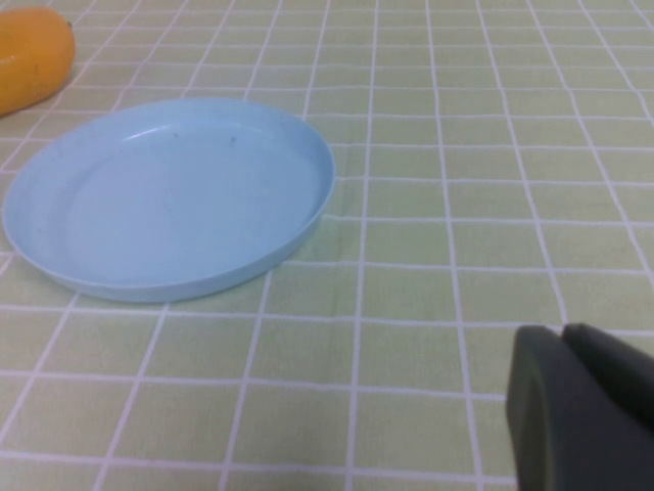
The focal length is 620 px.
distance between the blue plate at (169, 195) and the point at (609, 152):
29.8 cm
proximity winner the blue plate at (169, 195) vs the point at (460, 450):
The point at (460, 450)
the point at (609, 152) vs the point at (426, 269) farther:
The point at (609, 152)
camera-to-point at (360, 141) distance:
45.1 cm
